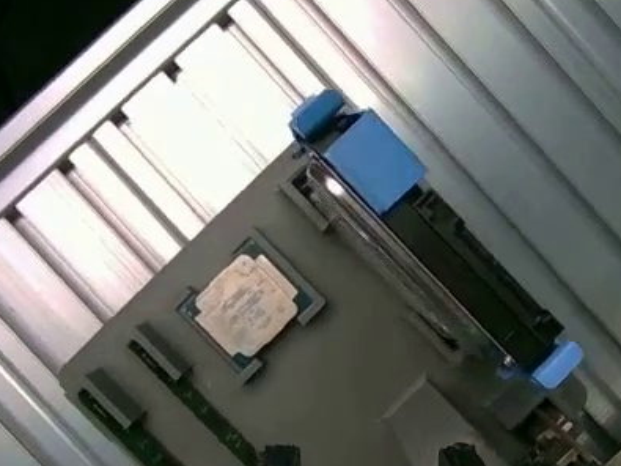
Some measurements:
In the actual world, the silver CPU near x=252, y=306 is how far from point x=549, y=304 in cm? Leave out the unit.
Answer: 16.6
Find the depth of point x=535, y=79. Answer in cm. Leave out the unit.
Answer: 34.7
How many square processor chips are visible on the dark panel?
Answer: There is one square processor chip visible on the dark panel.
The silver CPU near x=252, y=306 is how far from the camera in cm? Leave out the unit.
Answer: 32.4
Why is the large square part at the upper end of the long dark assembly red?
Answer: That part is not red; it is blue.
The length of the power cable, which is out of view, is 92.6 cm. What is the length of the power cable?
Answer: The length of the power cable is 92.6 cm.
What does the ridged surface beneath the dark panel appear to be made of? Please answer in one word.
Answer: Metal.
